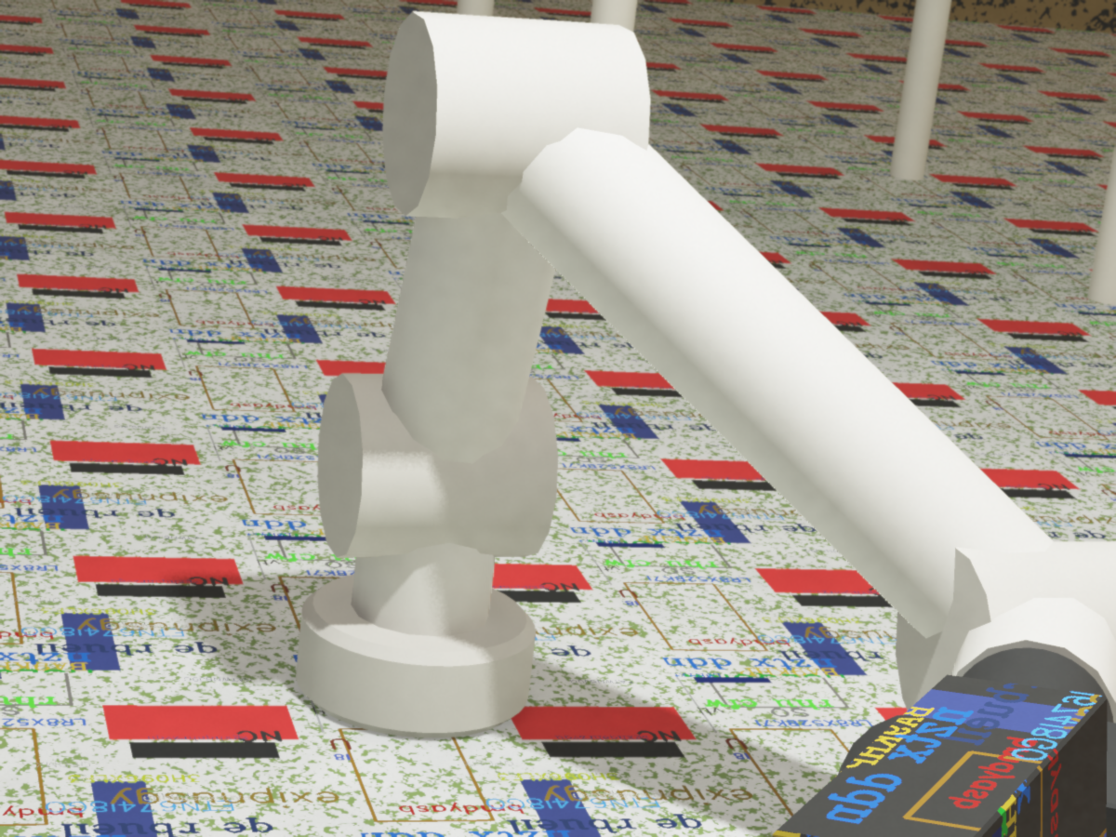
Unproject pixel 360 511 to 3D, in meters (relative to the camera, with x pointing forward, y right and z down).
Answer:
(0.938, -0.072, 0.034)

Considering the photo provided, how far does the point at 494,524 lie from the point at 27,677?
188 mm

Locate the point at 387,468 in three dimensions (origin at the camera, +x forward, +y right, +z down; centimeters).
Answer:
(93.7, -6.2, 1.8)

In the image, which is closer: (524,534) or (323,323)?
(524,534)

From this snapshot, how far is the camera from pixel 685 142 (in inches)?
85.52

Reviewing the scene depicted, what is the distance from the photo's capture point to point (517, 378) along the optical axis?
0.935 m

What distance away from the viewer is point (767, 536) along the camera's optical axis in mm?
1232

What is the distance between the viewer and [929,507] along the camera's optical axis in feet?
2.740

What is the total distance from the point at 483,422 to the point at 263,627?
0.170 metres

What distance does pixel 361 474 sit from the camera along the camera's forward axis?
936 millimetres

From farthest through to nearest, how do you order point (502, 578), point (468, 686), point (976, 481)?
1. point (502, 578)
2. point (468, 686)
3. point (976, 481)

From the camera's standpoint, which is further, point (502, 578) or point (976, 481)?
point (502, 578)

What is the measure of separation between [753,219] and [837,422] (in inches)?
42.51

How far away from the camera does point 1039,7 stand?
124.22 inches

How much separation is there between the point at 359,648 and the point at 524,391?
0.373 ft

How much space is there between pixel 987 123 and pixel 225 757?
5.409 ft

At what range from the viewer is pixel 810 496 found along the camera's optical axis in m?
0.849

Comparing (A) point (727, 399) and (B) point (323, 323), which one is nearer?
(A) point (727, 399)

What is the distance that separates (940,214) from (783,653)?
974 mm

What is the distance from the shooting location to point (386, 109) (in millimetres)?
909

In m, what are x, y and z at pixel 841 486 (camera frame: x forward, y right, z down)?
(0.841, 0.092, 0.022)

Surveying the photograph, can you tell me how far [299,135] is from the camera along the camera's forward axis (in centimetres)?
201.7

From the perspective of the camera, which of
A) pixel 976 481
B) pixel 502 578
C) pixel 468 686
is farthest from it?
pixel 502 578
